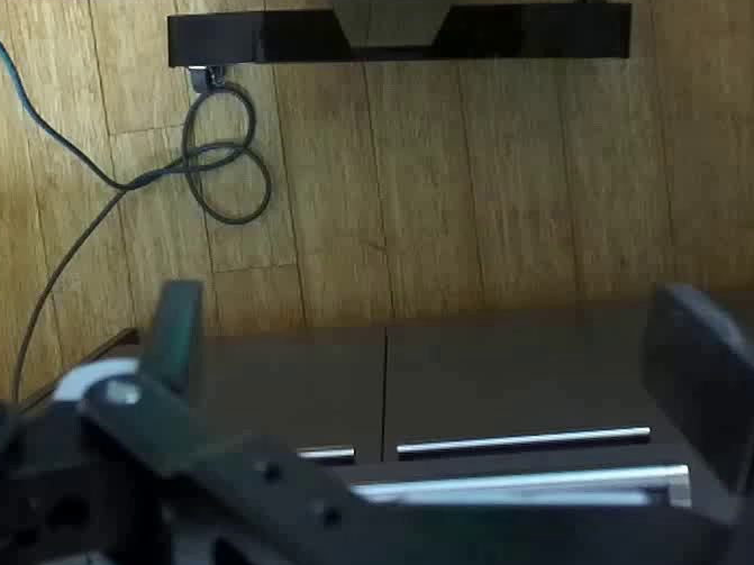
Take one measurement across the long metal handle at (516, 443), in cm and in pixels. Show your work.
True span ≈ 17.4 cm
Opposite edges: (397, 452), (650, 433)
Span in pixels = sqrt((650 - 397)^2 + (452 - 433)^2) = 254 px
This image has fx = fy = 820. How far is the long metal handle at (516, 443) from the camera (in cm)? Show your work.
Distance = focal length * true span / span in pixels = 820 * 17.4 / 254 = 56.2 cm
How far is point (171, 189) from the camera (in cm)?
130.7
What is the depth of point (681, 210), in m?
1.175
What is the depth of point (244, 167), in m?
1.282
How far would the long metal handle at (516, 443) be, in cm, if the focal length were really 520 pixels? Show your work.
Distance = focal length * true span / span in pixels = 520 * 17.4 / 254 = 35.6 cm
